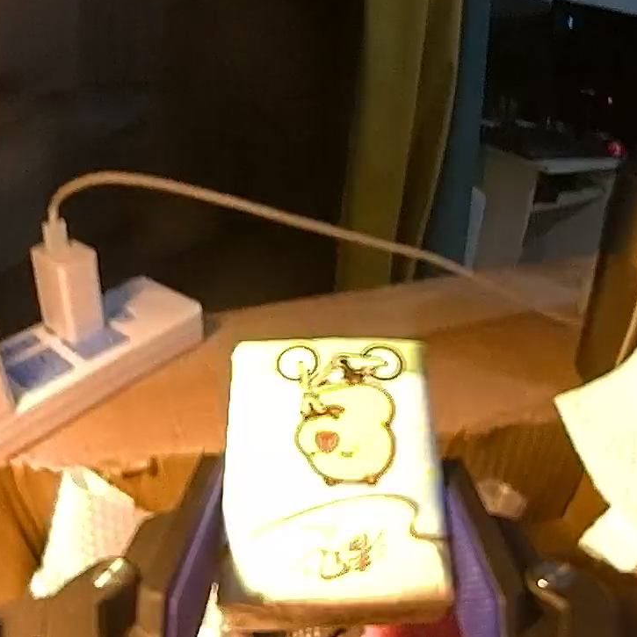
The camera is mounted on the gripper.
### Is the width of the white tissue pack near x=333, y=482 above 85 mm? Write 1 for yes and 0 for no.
0

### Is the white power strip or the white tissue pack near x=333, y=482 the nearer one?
The white tissue pack

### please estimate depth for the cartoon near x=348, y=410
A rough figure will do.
About 114 mm

